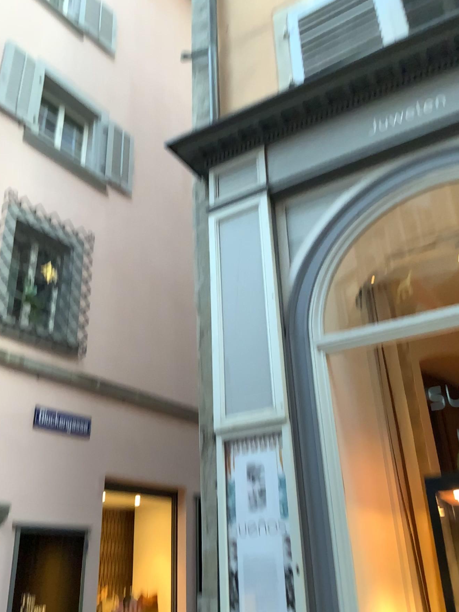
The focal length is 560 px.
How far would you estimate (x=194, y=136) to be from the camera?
440 centimetres

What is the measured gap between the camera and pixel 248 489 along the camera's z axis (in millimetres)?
3335

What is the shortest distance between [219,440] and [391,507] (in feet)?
4.19

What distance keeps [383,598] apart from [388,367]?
1.54 m

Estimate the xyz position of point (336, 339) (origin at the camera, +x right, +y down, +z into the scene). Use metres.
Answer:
(0.67, 0.21, 3.47)

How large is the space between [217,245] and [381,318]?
1.46m

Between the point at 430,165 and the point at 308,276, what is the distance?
104 cm

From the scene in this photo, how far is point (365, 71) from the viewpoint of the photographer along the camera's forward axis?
12.7 ft

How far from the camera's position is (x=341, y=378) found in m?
3.66

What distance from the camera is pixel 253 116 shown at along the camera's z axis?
4192 millimetres

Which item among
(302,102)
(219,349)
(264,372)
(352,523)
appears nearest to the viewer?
(352,523)

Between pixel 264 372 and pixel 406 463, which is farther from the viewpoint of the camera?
pixel 406 463

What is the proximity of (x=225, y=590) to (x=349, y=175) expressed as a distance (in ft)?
9.04

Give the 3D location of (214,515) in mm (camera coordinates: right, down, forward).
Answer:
(-89, 1273, 3385)

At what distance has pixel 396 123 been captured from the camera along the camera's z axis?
3.75 meters

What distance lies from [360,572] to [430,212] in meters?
2.28

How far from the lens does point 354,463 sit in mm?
3445

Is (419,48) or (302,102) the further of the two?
(302,102)

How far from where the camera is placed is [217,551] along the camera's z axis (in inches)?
129

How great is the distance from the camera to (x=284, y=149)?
4.16 meters

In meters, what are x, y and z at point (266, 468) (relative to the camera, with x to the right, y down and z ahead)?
(0.22, 0.97, 3.31)

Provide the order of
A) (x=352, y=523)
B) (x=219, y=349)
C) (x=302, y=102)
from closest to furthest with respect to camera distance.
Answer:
(x=352, y=523), (x=219, y=349), (x=302, y=102)
